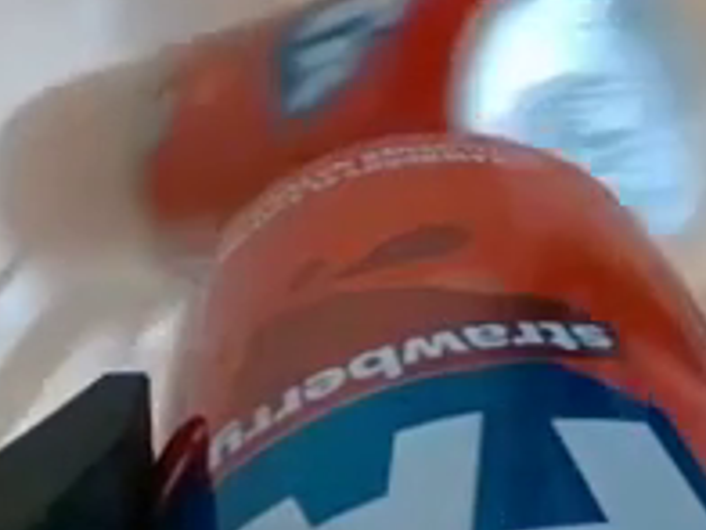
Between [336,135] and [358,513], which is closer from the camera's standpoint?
[358,513]

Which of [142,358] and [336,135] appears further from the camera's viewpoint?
[142,358]

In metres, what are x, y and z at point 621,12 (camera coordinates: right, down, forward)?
(0.046, -0.043, 0.201)

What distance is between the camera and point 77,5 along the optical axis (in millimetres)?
276

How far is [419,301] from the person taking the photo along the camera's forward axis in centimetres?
10.1

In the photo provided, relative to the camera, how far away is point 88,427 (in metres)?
0.097

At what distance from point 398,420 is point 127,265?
0.205 m

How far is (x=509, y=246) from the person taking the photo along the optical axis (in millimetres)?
108

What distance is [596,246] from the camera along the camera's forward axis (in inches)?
4.36

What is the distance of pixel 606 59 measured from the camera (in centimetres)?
20.1

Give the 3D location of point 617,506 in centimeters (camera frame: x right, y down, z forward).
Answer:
(1.8, 1.6, 7.8)

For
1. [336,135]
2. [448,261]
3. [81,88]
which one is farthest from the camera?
[81,88]

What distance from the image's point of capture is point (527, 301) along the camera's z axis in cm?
9.9

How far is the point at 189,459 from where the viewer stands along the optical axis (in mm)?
98

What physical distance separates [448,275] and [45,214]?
0.188 m

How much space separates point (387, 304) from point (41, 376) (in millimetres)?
190

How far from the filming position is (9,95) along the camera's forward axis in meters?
0.268

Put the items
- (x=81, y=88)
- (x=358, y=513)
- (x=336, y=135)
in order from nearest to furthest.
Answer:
(x=358, y=513) → (x=336, y=135) → (x=81, y=88)

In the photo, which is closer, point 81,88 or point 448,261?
point 448,261

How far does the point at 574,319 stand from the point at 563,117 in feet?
0.347

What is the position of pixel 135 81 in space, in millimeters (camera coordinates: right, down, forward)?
(-52, -44, 285)

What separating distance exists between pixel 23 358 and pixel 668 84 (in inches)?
6.09

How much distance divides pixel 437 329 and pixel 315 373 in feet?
0.035
